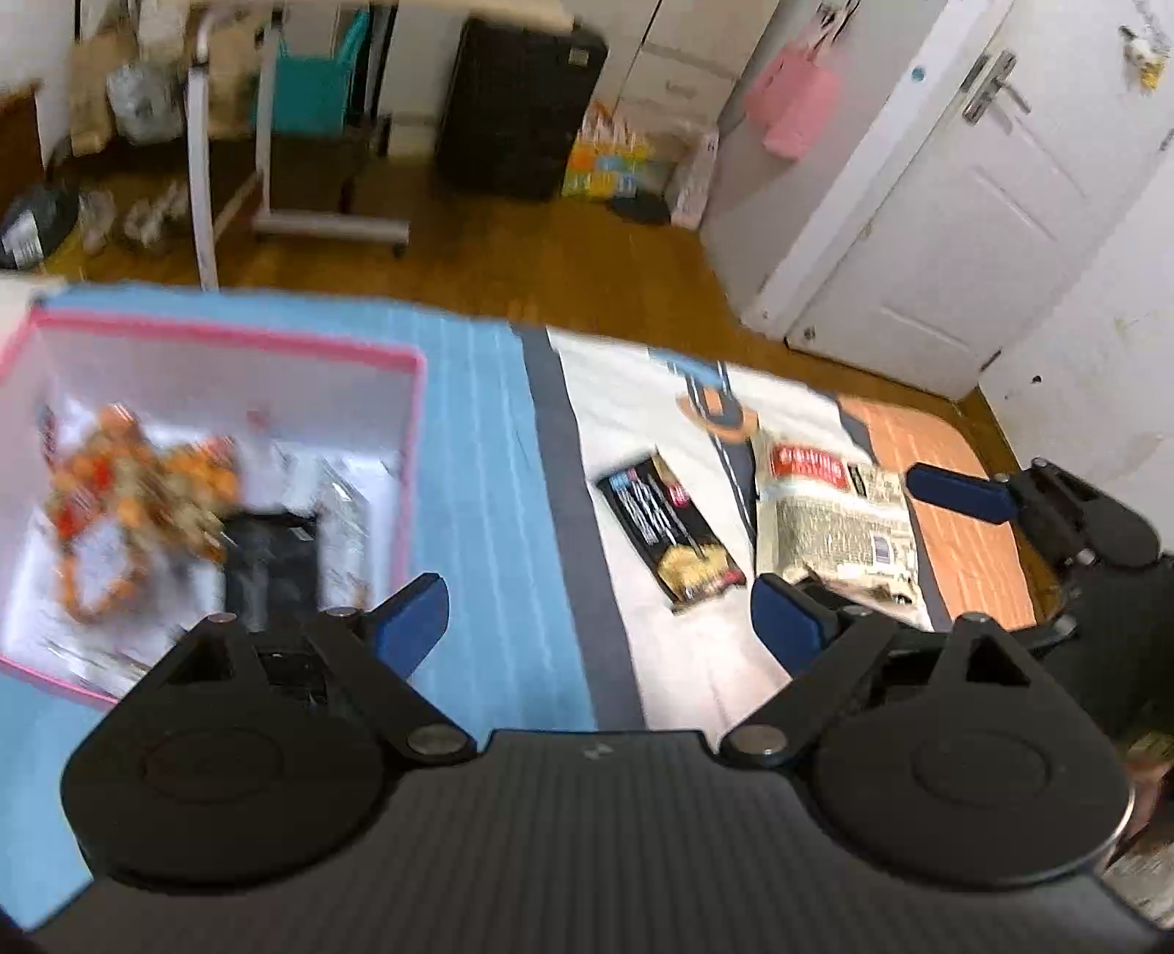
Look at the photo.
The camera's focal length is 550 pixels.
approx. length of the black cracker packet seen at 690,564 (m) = 0.117
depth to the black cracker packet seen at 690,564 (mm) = 375
